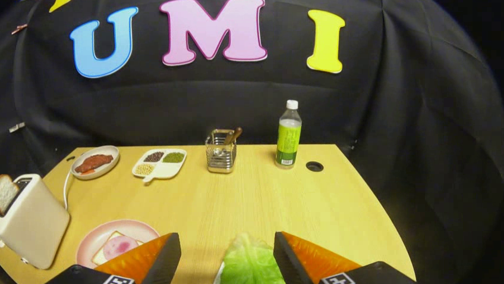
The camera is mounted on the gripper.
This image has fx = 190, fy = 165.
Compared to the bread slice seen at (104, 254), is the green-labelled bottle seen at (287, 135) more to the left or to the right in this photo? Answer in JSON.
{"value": "right"}
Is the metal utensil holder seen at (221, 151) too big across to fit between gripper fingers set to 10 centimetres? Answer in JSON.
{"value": false}
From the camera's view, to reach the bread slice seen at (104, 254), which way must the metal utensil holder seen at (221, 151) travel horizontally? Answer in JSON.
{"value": "left"}
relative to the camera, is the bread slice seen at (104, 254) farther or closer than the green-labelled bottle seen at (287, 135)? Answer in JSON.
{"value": "closer"}
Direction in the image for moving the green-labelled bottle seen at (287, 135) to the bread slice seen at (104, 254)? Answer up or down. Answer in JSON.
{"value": "down"}
